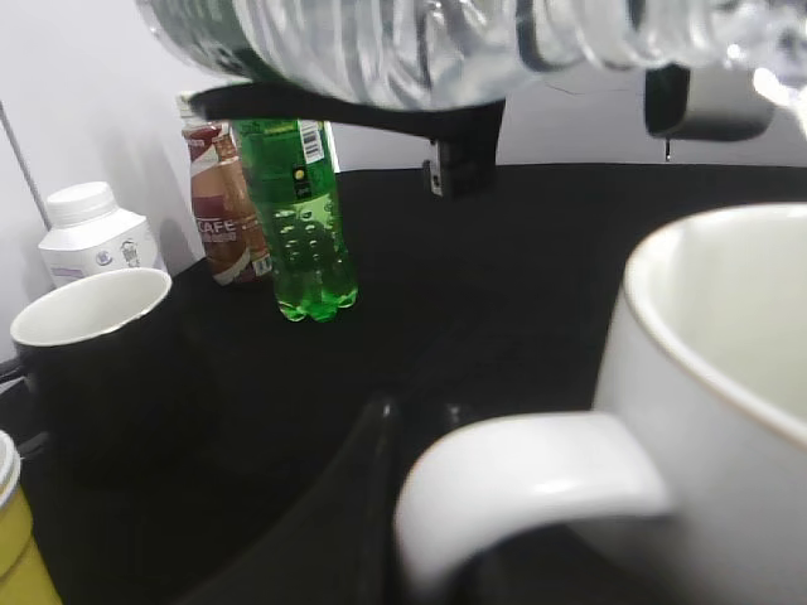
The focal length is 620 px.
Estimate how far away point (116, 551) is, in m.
0.259
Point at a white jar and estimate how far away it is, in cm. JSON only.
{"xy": [88, 232], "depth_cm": 36.5}
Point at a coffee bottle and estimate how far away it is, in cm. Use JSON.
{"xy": [220, 209], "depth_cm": 45.1}
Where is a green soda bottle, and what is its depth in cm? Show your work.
Pixel: (298, 214)
Endpoints: (261, 224), (338, 211)
Size in the image = √((338 - 261)² + (224 - 211)²) = 78 px
Physical size ≈ 4.8 cm
Distance = focal length × physical size / size in the image = 620 × 4.8 / 78 = 38.2 cm
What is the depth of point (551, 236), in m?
0.474
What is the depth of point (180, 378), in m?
0.303
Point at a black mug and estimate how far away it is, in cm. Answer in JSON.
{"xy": [93, 353], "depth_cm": 27.3}
